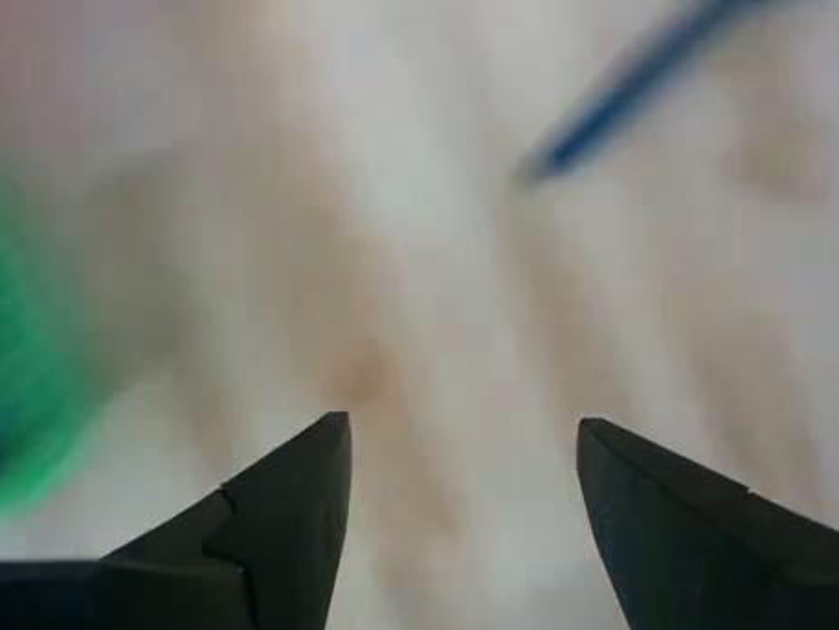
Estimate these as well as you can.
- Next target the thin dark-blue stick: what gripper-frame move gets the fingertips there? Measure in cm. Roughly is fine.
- 9 cm to the right, 9 cm up and 14 cm forward
